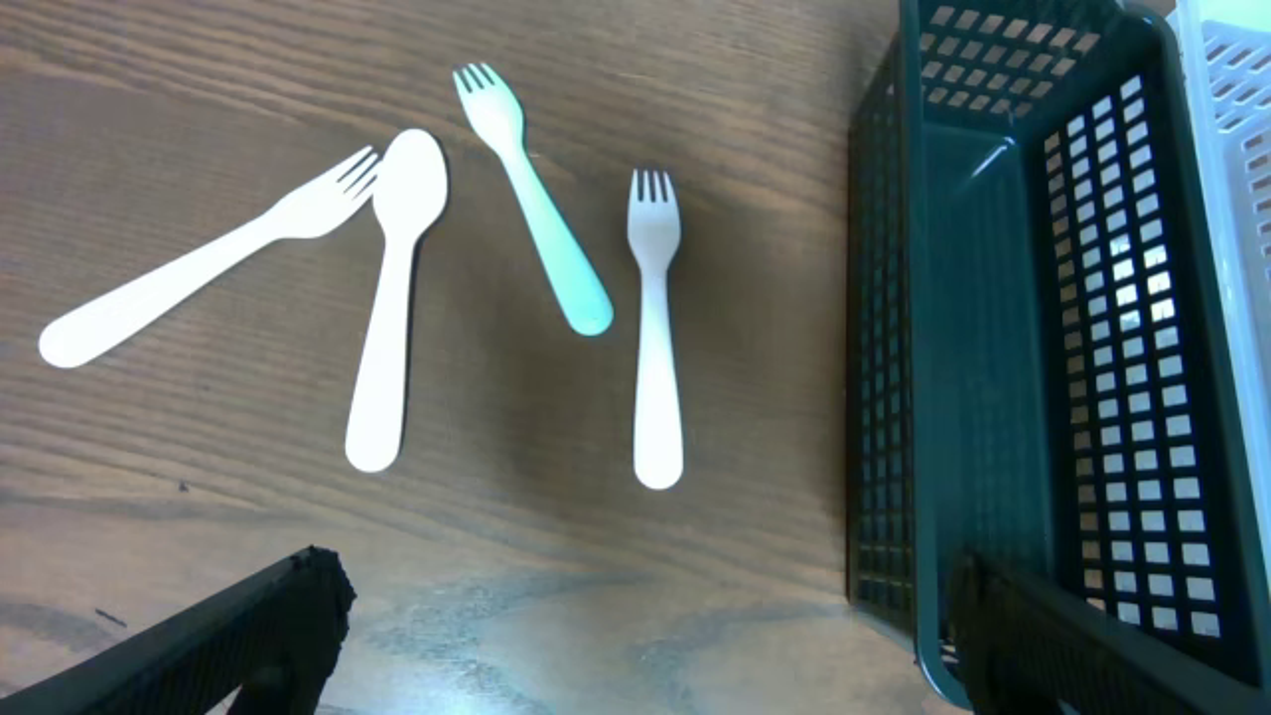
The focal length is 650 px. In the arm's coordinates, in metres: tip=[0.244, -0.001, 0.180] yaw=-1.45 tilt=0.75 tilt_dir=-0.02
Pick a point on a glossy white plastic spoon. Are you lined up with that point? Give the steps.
Glossy white plastic spoon: at (412, 187)
Where the gripper would land if it went straight down: (576, 561)
Error right in the image ≈ -0.086 m
Error up in the image ≈ 0.171 m
Image right, in the arm's axes = (cos(yaw), sin(yaw)) = (cos(-1.45), sin(-1.45)) = (0.121, -0.993)
Image up, in the arm's axes = (-sin(yaw), cos(yaw)) = (0.993, 0.121)
Move = error right * image right + error up * image up = -0.086 * (0.121, -0.993) + 0.171 * (0.993, 0.121) = (0.159, 0.106) m
New position = tip + move = (0.244, -0.001) + (0.159, 0.106) = (0.403, 0.105) m
Distance to move = sqrt(0.159^2 + 0.106^2) = 0.191 m
Lined up (within 0.02 m)? 0.191 >= 0.02, so no
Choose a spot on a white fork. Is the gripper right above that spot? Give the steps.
White fork: at (650, 207)
Where the gripper would land if it went straight down: (576, 561)
Error right in the image ≈ 0.030 m
Error up in the image ≈ 0.170 m
Image right, in the arm's axes = (cos(yaw), sin(yaw)) = (cos(-1.45), sin(-1.45)) = (0.121, -0.993)
Image up, in the arm's axes = (-sin(yaw), cos(yaw)) = (0.993, 0.121)
Move = error right * image right + error up * image up = 0.030 * (0.121, -0.993) + 0.170 * (0.993, 0.121) = (0.172, -0.009) m
New position = tip + move = (0.244, -0.001) + (0.172, -0.009) = (0.416, -0.010) m
Distance to move = sqrt(0.172^2 + (-0.009)^2) = 0.172 m
Lined up (within 0.02 m)? 0.172 >= 0.02, so no
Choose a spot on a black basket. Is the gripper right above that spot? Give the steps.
Black basket: at (1047, 447)
Where the gripper would land if it went straight down: (576, 561)
Error right in the image ≈ 0.227 m
Error up in the image ≈ 0.055 m
Image right, in the arm's axes = (cos(yaw), sin(yaw)) = (cos(-1.45), sin(-1.45)) = (0.121, -0.993)
Image up, in the arm's axes = (-sin(yaw), cos(yaw)) = (0.993, 0.121)
Move = error right * image right + error up * image up = 0.227 * (0.121, -0.993) + 0.055 * (0.993, 0.121) = (0.082, -0.219) m
New position = tip + move = (0.244, -0.001) + (0.082, -0.219) = (0.326, -0.220) m
Distance to move = sqrt(0.082^2 + (-0.219)^2) = 0.234 m
Lined up (within 0.02 m)? 0.234 >= 0.02, so no
